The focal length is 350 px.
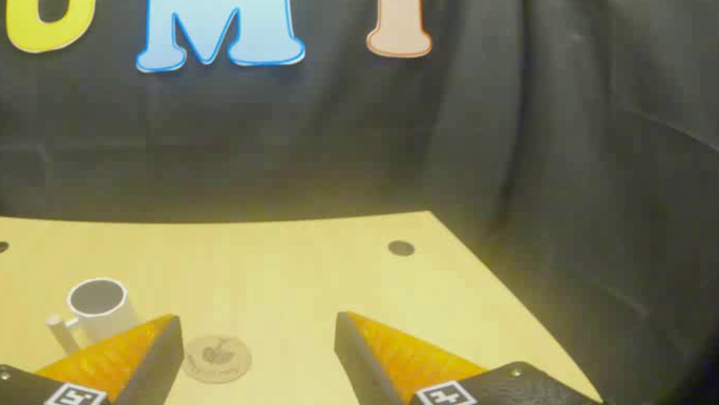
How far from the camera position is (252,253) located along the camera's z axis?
59.1 cm

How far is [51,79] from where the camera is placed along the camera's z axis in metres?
0.471

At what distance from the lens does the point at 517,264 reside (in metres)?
0.753

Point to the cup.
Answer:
(98,308)

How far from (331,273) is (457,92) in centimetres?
50.1

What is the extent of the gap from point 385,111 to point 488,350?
1.754 ft

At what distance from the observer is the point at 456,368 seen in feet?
0.330

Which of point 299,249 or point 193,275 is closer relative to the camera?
point 193,275

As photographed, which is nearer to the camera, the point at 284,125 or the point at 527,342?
the point at 527,342

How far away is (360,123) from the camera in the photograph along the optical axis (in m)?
0.692

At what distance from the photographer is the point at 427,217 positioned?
2.585ft

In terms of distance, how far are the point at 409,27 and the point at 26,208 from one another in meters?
1.048

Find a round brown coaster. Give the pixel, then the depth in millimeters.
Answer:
[216, 359], 339 millimeters

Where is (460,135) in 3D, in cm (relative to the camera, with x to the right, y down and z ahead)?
(23.7, -16.6, 75.8)

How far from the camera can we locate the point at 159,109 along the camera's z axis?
0.575m

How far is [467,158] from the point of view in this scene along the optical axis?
788 mm

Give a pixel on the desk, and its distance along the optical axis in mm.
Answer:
[263, 267], 556 mm

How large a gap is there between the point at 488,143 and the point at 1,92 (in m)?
1.165

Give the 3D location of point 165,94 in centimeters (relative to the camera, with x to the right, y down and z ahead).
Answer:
(-36.5, -24.4, 56.5)

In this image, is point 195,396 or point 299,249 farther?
point 299,249
